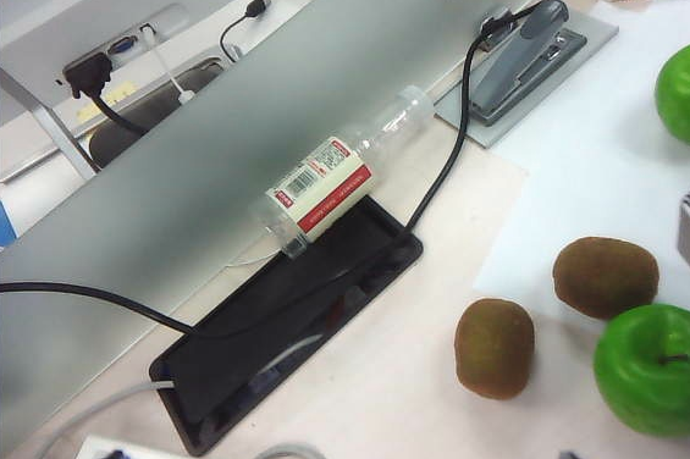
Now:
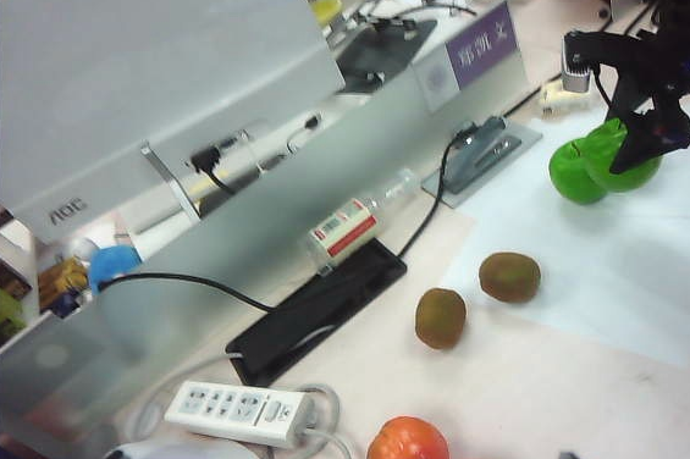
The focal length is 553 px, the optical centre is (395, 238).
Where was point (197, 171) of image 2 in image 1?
[76, 95]
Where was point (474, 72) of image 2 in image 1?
out of view
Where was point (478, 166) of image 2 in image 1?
[522, 81]
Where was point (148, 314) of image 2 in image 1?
[15, 336]
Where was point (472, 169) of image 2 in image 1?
[513, 85]
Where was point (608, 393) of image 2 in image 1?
out of view
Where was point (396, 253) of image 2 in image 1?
[403, 221]
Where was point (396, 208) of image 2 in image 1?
[397, 148]
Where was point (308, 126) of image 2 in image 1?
[251, 13]
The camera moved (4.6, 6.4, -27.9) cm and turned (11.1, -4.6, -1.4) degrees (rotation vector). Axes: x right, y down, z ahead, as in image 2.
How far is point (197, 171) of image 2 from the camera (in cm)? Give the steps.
Match in image 1: (76, 95)
Lens distortion: small
Corrected for the turn = (76, 95) rotated by (-11.1, 4.6, 1.4) degrees = (143, 202)
Disparity in x = 143 - 197 = -54 px
Pixels from centre = 143 - 395 = -252 px
Depth = (focal length * move right - pixels from centre * move ahead) / disparity = (553 * 4.6 - (-252) * (-27.9)) / (-54) = (2543.8 - 7030.8) / (-54) = -4487 / (-54) = 83.1 cm
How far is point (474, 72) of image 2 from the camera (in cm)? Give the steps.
Match in image 1: out of view, so can't triangulate
Estimated depth ~ 84.7 cm
